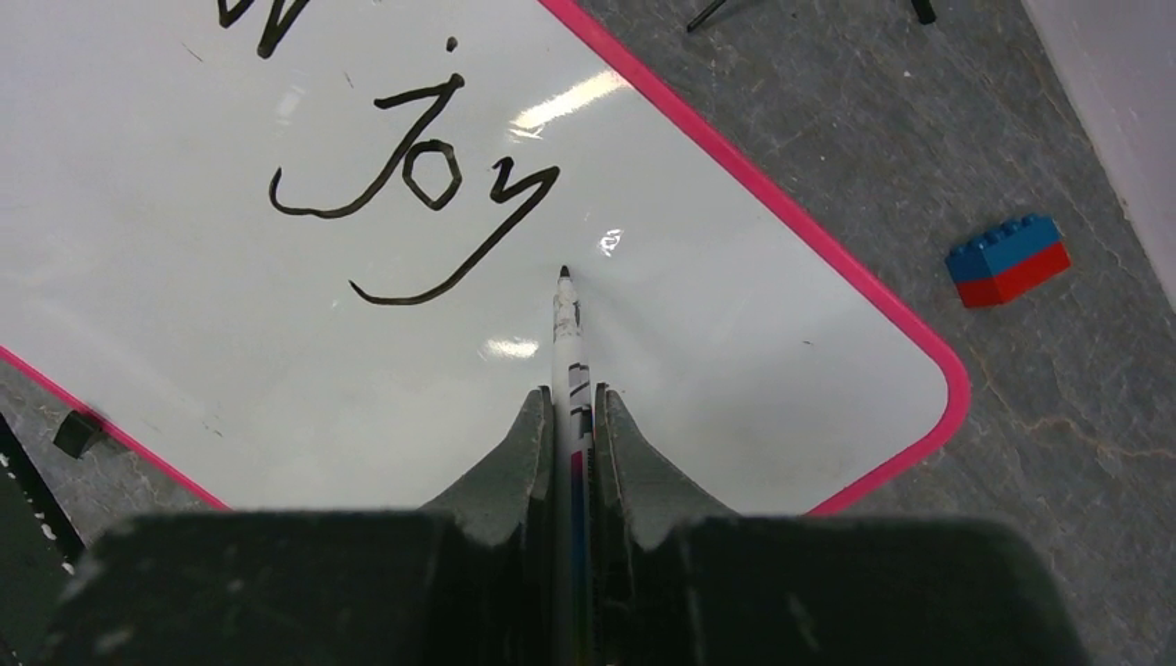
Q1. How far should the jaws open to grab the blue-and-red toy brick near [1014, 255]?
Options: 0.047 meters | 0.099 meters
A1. 0.047 meters

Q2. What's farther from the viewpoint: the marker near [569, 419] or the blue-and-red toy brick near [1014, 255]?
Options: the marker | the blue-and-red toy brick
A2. the blue-and-red toy brick

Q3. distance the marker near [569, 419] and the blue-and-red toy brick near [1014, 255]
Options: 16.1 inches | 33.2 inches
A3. 16.1 inches

